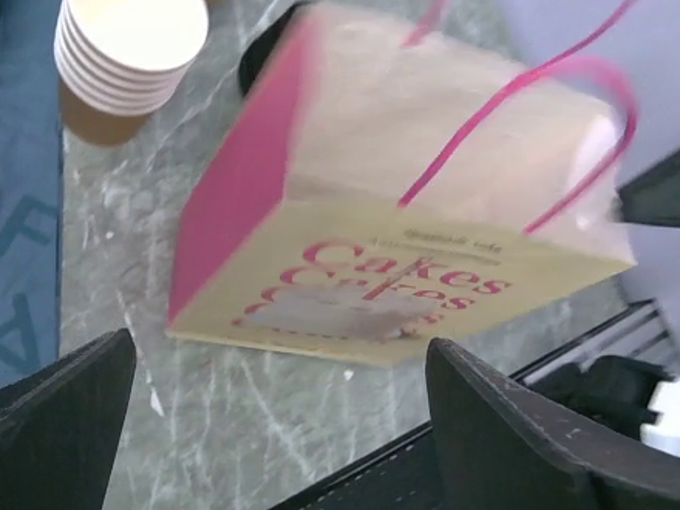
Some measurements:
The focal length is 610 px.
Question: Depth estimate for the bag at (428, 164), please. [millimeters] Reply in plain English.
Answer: From where the picture was taken, the bag at (428, 164) is about 294 millimeters away.

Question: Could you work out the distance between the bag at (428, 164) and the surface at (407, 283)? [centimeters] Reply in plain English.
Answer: distance from the bag at (428, 164) to the surface at (407, 283) is roughly 9.2 centimeters

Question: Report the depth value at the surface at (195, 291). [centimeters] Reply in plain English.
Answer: From where the picture was taken, the surface at (195, 291) is about 39.6 centimeters away.

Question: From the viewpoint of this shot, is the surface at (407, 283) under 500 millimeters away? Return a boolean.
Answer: true

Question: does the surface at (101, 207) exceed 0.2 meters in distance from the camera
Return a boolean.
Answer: true

